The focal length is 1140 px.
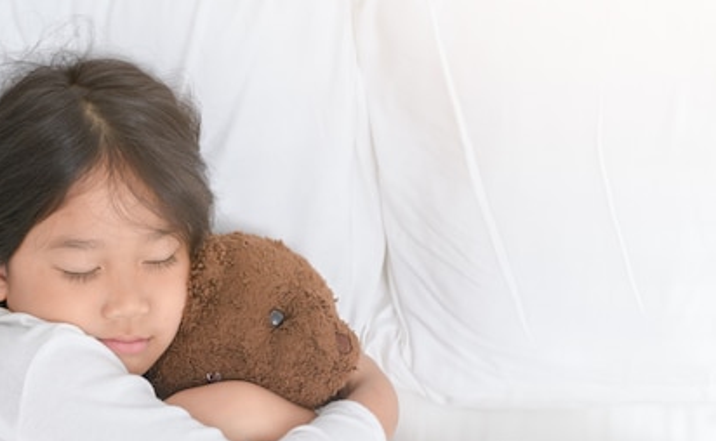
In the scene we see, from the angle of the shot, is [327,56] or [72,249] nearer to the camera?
[72,249]

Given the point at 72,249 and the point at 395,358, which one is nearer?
the point at 72,249

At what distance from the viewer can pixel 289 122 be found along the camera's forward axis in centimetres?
119

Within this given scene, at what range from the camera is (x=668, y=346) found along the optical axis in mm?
1176

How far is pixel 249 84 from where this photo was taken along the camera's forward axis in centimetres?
118

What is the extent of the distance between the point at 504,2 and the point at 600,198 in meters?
0.22

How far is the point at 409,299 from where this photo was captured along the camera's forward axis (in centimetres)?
123

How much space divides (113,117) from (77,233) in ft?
0.38

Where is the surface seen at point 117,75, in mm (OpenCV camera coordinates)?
(-232, -140, 1087)

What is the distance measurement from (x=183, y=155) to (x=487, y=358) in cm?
38

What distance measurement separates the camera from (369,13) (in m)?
1.20

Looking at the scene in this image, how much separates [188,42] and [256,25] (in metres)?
0.07

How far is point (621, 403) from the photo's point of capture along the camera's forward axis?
47.6 inches

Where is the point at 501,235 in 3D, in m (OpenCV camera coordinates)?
(0.15, 0.01, 1.17)

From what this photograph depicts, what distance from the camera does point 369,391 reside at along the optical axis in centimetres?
110

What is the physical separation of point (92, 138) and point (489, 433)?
53 cm

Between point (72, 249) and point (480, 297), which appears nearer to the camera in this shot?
point (72, 249)

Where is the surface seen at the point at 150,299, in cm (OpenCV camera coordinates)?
(-18, 7, 100)

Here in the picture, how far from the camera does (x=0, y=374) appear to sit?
955 mm

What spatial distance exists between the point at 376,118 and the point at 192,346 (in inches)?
13.1

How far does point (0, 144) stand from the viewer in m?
1.05
